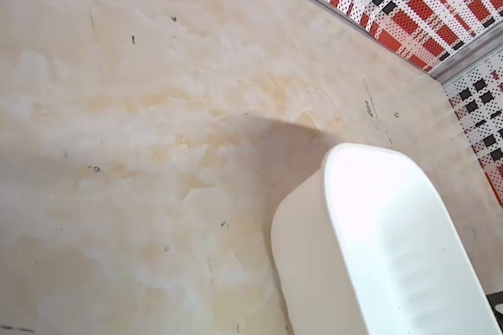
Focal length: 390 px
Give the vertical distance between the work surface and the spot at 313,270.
It's 0.038 m up.
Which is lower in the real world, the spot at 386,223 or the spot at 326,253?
It's the spot at 386,223.
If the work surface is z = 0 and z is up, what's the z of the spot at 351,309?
It's 0.057 m up.
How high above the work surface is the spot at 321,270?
Its height is 0.044 m.
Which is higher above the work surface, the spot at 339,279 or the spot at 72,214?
The spot at 339,279 is higher.
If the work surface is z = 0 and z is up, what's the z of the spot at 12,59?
It's 0.000 m up.
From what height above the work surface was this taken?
It's 0.179 m up.
